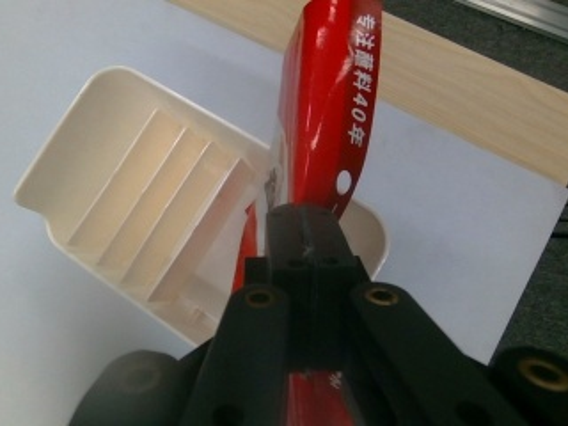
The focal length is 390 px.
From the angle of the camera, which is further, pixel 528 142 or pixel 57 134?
pixel 528 142

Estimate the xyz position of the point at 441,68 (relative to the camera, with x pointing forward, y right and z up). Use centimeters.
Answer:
(38.1, 15.2, 14.0)

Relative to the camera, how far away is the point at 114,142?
292 millimetres

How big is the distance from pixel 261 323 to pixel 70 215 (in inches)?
10.93

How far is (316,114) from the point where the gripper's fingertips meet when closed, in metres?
0.037

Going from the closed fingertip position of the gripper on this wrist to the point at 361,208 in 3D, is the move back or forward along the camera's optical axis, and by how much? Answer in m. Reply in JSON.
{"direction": "forward", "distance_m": 0.137}

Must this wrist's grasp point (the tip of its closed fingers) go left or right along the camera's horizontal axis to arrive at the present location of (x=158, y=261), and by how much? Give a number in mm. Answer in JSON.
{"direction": "left", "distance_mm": 97}

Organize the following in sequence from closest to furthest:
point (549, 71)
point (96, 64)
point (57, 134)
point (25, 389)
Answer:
1. point (57, 134)
2. point (25, 389)
3. point (96, 64)
4. point (549, 71)

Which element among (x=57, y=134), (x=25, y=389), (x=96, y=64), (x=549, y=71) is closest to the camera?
(x=57, y=134)

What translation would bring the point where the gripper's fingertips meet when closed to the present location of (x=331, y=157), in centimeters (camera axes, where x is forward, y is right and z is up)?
(0.9, 1.2, 2.4)

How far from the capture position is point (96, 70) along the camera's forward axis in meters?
0.363

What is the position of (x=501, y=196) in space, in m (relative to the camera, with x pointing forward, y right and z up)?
(0.339, 0.185, 0.014)

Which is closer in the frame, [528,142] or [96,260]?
[96,260]

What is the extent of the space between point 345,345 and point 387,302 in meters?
0.015

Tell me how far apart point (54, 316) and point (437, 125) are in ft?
1.289

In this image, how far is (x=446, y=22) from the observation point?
1178 mm

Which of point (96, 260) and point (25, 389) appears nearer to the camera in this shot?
point (96, 260)

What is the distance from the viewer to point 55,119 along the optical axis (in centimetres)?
35.7

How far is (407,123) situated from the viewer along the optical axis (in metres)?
0.353

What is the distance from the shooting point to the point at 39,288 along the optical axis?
1.101 ft

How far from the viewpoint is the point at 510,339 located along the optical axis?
3.431ft

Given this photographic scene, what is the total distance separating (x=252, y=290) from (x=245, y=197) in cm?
25.7

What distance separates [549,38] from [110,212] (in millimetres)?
1345

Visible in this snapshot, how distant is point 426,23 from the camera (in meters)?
1.183

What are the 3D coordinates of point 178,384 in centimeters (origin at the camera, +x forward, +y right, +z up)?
(5.6, -1.6, -2.5)

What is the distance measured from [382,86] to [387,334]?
0.356 meters

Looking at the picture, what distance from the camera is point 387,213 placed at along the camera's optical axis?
1.114 ft
